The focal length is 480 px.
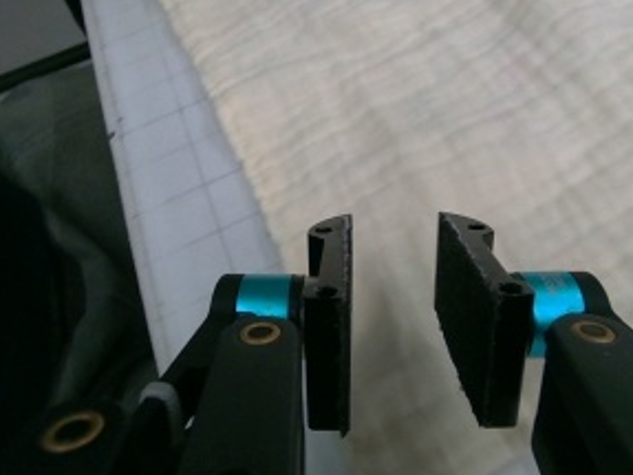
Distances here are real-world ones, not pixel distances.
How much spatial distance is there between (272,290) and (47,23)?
168.4cm

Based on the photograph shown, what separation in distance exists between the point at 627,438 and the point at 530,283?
0.033 metres

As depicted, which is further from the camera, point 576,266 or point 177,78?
point 177,78

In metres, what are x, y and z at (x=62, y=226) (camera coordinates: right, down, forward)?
(-0.142, -0.006, 0.277)

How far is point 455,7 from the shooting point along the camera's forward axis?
17.7 cm

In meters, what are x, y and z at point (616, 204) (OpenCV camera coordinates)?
(0.081, -0.009, 0.124)

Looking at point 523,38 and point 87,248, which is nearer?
point 523,38

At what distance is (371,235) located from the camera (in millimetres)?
135

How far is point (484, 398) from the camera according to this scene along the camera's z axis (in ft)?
0.238

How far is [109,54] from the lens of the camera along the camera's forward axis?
0.683 ft

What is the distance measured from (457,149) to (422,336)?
0.198 ft

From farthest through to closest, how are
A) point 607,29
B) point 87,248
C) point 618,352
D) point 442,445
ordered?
point 87,248
point 607,29
point 442,445
point 618,352

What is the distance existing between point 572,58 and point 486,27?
0.033 meters

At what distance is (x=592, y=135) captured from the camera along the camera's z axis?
0.136m

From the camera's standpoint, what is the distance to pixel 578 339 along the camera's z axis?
0.202 ft

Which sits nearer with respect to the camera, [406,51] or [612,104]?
[612,104]

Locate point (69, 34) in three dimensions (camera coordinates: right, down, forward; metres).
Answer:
(-0.691, -0.570, 1.384)

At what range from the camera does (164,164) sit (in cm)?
16.7

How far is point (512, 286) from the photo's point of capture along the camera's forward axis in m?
0.070

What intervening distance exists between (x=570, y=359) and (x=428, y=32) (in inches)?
5.77

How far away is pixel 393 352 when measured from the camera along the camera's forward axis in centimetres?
11.7

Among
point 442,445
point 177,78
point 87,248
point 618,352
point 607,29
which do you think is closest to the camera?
point 618,352

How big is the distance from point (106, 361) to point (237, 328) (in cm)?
20.7
